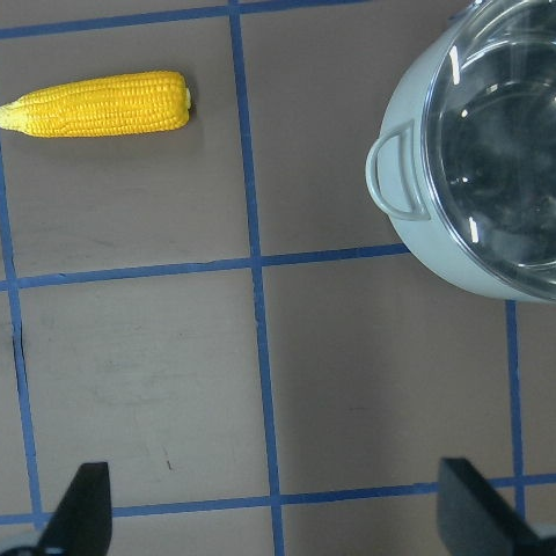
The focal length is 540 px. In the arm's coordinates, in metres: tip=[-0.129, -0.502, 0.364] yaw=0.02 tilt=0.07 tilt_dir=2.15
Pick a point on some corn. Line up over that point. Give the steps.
Corn: pixel (151, 101)
Spot straight below the gripper: (254, 320)
Error right in the image ~ -0.088 m
Error up in the image ~ 0.199 m
Image right, in the arm's axes = (cos(yaw), sin(yaw)) = (cos(0.02), sin(0.02)) = (1.000, 0.020)
Image up, in the arm's axes = (-sin(yaw), cos(yaw)) = (-0.020, 1.000)
Move = error right * image right + error up * image up = -0.088 * (1.000, 0.020) + 0.199 * (-0.020, 1.000) = (-0.092, 0.197) m
Target = tip + move = (-0.129, -0.502) + (-0.092, 0.197) = (-0.221, -0.305) m
Distance to move = sqrt((-0.092)**2 + 0.197**2) = 0.217 m
Lined up before the move (within 0.02 m)? 0.217 >= 0.02, so no
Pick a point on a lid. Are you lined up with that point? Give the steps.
Lid: pixel (509, 170)
Spot straight below the gripper: (254, 320)
Error right in the image ~ 0.216 m
Error up in the image ~ 0.132 m
Image right, in the arm's axes = (cos(yaw), sin(yaw)) = (cos(0.02), sin(0.02)) = (1.000, 0.020)
Image up, in the arm's axes = (-sin(yaw), cos(yaw)) = (-0.020, 1.000)
Move = error right * image right + error up * image up = 0.216 * (1.000, 0.020) + 0.132 * (-0.020, 1.000) = (0.213, 0.136) m
Target = tip + move = (-0.129, -0.502) + (0.213, 0.136) = (0.084, -0.366) m
Distance to move = sqrt(0.213**2 + 0.136**2) = 0.253 m
Lined up (within 0.02 m)? 0.253 >= 0.02, so no
